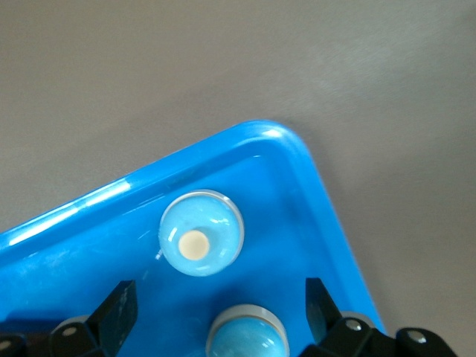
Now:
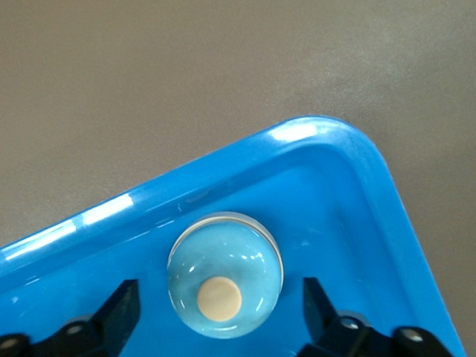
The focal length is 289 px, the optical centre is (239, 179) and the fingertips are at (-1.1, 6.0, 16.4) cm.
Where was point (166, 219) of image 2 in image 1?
[158, 195]
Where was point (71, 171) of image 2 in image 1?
[89, 160]
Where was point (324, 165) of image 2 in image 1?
[274, 155]
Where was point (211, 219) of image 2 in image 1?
[190, 194]
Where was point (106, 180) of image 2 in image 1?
[114, 166]
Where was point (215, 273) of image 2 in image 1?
[191, 228]
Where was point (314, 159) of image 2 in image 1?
[266, 151]
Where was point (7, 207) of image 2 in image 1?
[41, 188]
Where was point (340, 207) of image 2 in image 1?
[285, 189]
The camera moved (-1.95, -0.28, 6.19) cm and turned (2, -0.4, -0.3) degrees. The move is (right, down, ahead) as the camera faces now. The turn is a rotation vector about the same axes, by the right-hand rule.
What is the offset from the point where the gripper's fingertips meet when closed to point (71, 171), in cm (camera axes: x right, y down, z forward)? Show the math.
In image 1: (89, 160)
Lens distortion: small
Corrected for the turn = (89, 160) rotated by (-2, 0.4, 0.3) degrees = (92, 169)
Shift in x = 92 - 71 = 21 px
Pixels from centre = 92 - 239 = -147 px
Depth = (focal length × move right - pixels from centre × move ahead) / shift = (289 × (-1.95) - (-147) × 6.19) / 21 = (-563.55 - (-909.93)) / 21 = 346.38 / 21 = 16.5 cm
Right of the camera = (x - centre x) × depth / focal length = (71 - 239) × 16.5 / 289 = -9.6 cm
Down from the camera = (y - centre y) × depth / focal length = (171 - 179) × 16.5 / 289 = -0.5 cm
From the fingertips = (right, down, depth) - fingertips = (-9.6, -0.5, 16.5) - (-1.1, 6.0, 16.4) = (-8.5, -6.5, 0.1) cm
Would closing now pinch that exact spot? no
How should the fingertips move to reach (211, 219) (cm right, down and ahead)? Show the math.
In image 1: (190, 194)
Lens distortion: small
Corrected for the turn = (190, 194) rotated by (-2, 0.4, 0.3) degrees = (192, 204)
Shift in x = 192 - 211 = -19 px
Pixels from centre = 192 - 239 = -47 px
Depth = (focal length × move right - pixels from centre × move ahead) / shift = (289 × (-1.95) - (-47) × 6.19) / (-19) = (-563.55 - (-290.93)) / (-19) = -272.62 / (-19) = 14.3 cm
Right of the camera = (x - centre x) × depth / focal length = (211 - 239) × 14.3 / 289 = -1.4 cm
Down from the camera = (y - centre y) × depth / focal length = (219 - 179) × 14.3 / 289 = 2.0 cm
From the fingertips = (right, down, depth) - fingertips = (-1.4, 2.0, 14.3) - (-1.1, 6.0, 16.4) = (-0.3, -4.0, -2.1) cm
Would closing now pinch that exact spot? no
